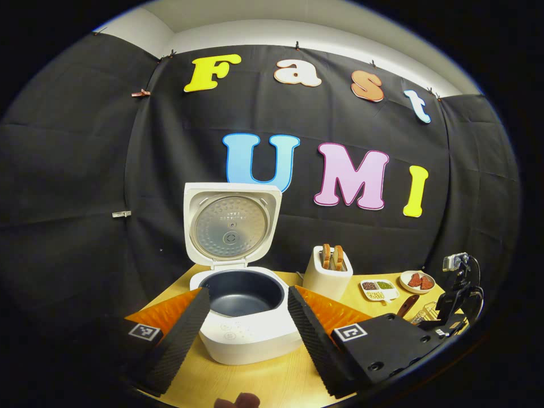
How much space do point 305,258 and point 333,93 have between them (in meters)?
0.91

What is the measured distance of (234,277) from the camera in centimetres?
44.6

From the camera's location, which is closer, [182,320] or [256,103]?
[182,320]

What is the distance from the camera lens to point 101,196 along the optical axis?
0.54 m

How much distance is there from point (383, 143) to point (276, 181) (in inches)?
22.49

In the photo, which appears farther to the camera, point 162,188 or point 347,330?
point 162,188

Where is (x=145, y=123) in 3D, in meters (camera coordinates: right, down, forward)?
(-0.627, -0.479, 0.672)

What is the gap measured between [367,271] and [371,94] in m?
1.02

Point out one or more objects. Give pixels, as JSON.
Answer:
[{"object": "dark inner pot", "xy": [245, 292]}]

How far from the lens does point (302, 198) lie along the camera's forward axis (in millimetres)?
769

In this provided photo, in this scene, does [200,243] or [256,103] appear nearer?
[200,243]

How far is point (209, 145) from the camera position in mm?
717

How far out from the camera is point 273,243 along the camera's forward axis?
0.80 metres

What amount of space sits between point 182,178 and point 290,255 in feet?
2.09

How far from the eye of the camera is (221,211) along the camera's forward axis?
40.8 centimetres

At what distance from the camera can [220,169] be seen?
0.74 metres

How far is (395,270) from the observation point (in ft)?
2.49

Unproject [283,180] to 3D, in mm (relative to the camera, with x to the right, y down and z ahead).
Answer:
(48, -112, 754)
